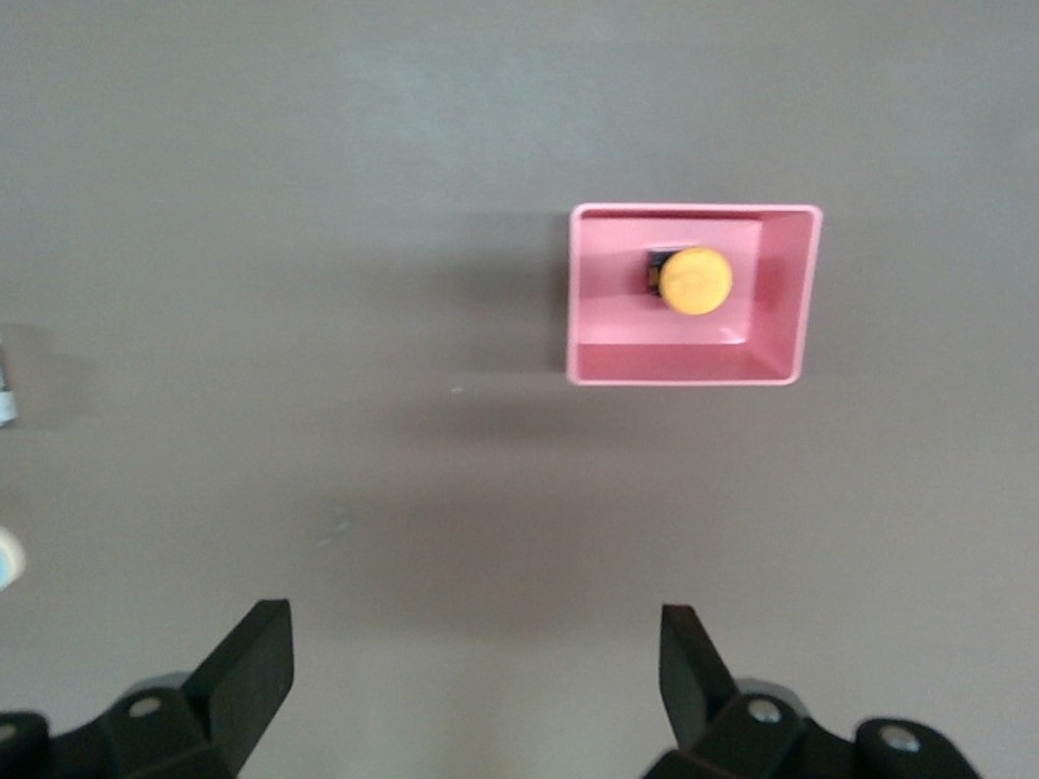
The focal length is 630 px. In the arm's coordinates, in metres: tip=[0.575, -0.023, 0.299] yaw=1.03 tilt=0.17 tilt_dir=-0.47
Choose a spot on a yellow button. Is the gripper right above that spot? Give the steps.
Yellow button: at (694, 275)
Spot straight below the gripper: (498, 357)
Error right in the image: about 0.114 m
Error up in the image: about 0.066 m
Image right, in the arm's axes = (cos(yaw), sin(yaw)) = (cos(1.03), sin(1.03)) = (0.515, 0.857)
Image up, in the arm's axes = (-sin(yaw), cos(yaw)) = (-0.857, 0.515)
Move = error right * image right + error up * image up = 0.114 * (0.515, 0.857) + 0.066 * (-0.857, 0.515) = (0.002, 0.132) m
New position = tip + move = (0.575, -0.023) + (0.002, 0.132) = (0.577, 0.109) m
Distance to move = sqrt(0.002^2 + 0.132^2) = 0.132 m
Lined up (within 0.02 m)? 0.132 >= 0.02, so no
